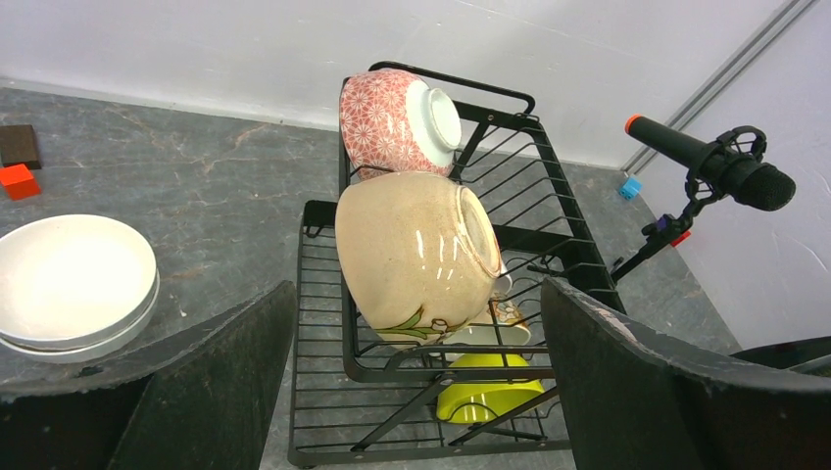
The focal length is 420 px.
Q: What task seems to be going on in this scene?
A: Placing dishes on a drying rack
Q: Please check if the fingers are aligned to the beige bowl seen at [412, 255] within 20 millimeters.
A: No.
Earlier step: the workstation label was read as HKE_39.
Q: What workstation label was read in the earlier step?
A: HKE_39
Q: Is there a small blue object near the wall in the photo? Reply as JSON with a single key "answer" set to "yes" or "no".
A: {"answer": "yes"}
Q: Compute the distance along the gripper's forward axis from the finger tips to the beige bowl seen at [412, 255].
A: 53 millimeters.
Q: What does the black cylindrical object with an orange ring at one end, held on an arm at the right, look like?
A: A microphone
